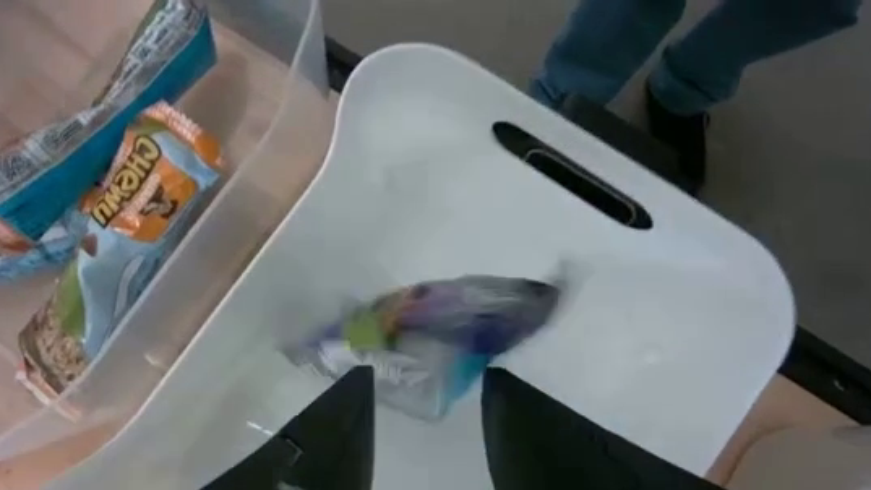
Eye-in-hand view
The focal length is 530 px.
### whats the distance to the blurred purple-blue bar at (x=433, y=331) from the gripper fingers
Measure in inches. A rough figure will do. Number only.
3

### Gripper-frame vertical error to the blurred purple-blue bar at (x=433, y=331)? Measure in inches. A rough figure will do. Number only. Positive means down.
1

